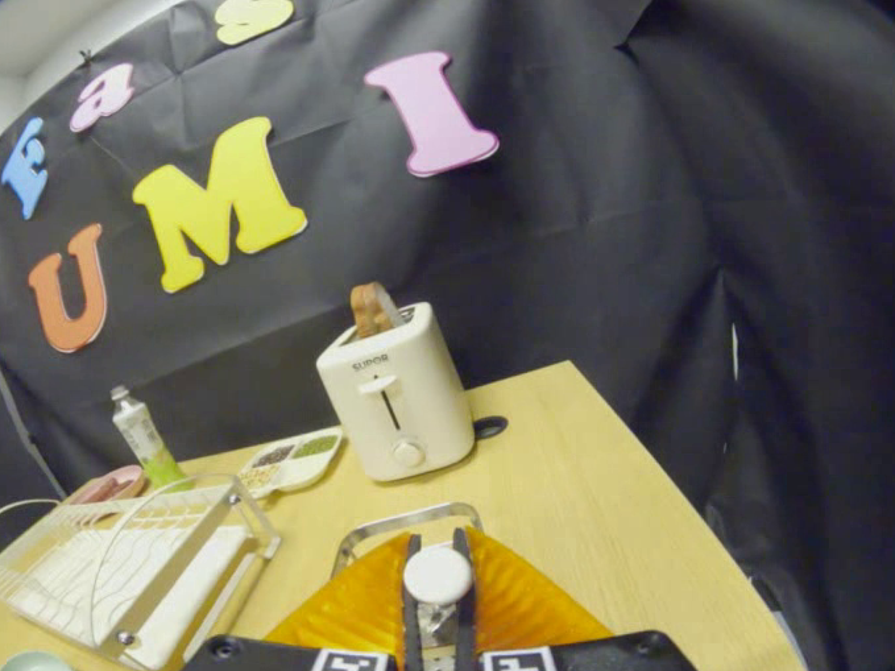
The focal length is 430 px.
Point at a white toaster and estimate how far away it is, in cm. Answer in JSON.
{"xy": [396, 396], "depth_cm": 38.8}
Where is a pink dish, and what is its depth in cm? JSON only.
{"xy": [106, 488], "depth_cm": 58.0}
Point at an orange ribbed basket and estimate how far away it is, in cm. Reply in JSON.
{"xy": [363, 612], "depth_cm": 9.2}
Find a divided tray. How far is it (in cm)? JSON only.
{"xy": [293, 459], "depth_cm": 54.6}
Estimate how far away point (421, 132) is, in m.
0.613
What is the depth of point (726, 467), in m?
0.749
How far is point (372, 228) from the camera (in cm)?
66.8
